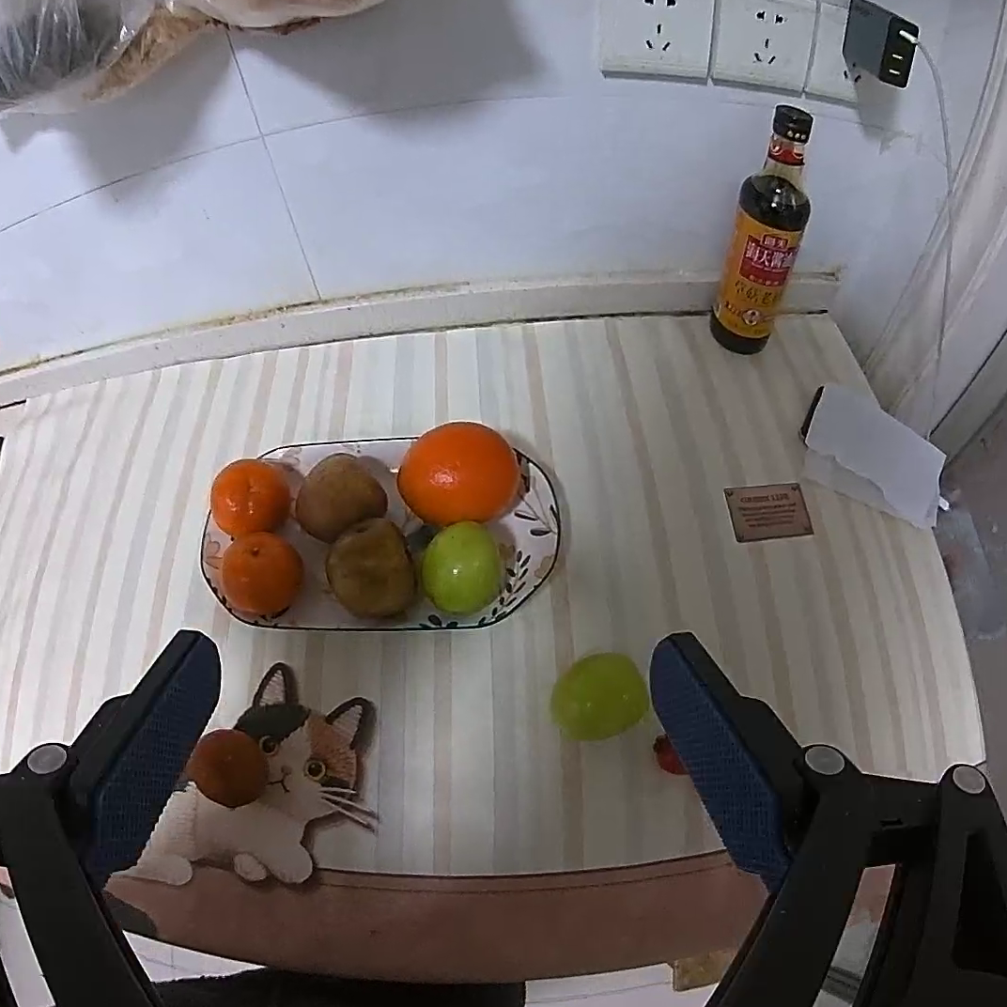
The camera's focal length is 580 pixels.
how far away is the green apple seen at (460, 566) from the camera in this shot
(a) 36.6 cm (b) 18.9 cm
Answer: (a) 36.6 cm
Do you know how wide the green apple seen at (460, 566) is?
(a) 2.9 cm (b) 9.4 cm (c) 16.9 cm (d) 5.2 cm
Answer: (d) 5.2 cm
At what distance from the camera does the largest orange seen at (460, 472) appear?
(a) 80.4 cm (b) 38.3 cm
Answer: (b) 38.3 cm
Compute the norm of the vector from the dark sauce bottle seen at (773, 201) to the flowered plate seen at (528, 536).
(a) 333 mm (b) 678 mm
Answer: (a) 333 mm
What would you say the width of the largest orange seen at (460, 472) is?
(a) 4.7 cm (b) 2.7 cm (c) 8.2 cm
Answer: (c) 8.2 cm
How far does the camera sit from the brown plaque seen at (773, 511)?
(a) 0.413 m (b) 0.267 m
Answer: (a) 0.413 m
